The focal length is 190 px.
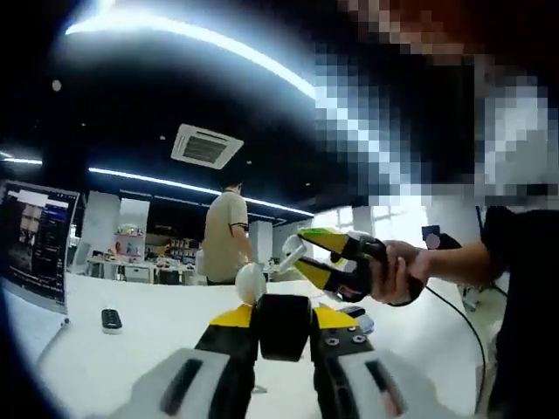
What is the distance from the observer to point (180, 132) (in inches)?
74.40

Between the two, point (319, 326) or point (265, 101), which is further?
point (265, 101)

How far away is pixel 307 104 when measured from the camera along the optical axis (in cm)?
187.3

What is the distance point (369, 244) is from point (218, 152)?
2710 millimetres

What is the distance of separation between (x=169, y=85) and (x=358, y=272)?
230.2cm

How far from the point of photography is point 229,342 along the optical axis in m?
0.066

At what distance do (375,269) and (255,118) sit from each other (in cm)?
236.8

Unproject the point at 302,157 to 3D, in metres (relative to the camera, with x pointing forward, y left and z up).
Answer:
(3.015, -0.333, 1.086)

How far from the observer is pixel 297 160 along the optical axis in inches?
121.66

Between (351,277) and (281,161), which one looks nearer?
(351,277)

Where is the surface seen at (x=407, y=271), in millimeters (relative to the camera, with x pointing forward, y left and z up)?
(182, -153, -62)

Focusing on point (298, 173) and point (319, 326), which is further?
point (298, 173)

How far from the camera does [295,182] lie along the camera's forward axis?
3.918m

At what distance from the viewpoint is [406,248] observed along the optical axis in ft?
0.706

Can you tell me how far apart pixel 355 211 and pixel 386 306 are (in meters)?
4.881

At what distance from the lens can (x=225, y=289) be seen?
912 mm

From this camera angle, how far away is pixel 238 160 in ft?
9.716

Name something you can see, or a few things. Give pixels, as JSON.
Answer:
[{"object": "big white table", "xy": [140, 326]}]
